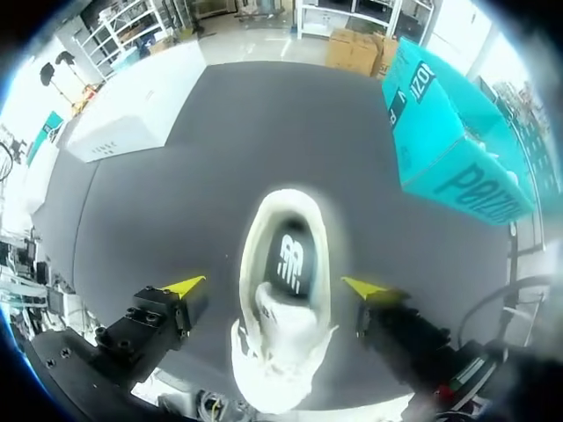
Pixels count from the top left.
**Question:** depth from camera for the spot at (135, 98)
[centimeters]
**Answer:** around 19.7 cm

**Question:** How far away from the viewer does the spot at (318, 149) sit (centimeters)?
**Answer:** around 27.4 cm

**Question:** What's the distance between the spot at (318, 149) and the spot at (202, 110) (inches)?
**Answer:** around 9.6 in

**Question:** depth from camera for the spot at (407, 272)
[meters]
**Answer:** around 0.216 m

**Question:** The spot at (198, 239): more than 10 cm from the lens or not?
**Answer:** yes

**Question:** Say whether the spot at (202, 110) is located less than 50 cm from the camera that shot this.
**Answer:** yes

